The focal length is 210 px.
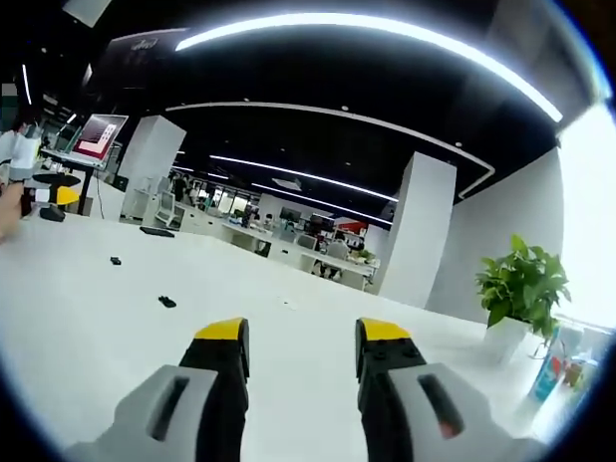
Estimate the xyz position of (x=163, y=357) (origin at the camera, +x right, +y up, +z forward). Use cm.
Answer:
(-15.3, -13.7, 15.4)

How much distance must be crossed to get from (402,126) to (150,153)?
465.0 cm

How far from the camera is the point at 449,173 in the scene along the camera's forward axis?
7.535ft

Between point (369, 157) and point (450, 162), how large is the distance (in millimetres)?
1348

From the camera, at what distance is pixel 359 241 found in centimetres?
420.4

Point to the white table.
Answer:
[85, 322]

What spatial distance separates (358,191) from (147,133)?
4792mm

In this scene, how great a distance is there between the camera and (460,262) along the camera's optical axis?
238.6cm

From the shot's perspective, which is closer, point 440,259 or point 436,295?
point 440,259

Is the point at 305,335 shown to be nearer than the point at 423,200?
Yes

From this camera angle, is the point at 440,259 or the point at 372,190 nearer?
the point at 440,259

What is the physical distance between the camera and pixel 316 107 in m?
2.385

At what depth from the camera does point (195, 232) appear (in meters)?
2.688

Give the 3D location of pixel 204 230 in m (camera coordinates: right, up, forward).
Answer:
(-1.427, 0.007, 2.666)

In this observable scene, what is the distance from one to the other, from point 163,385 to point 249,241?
343.7cm

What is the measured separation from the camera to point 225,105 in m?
2.687

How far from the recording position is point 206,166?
4.234 metres

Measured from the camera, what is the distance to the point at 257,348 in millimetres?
257
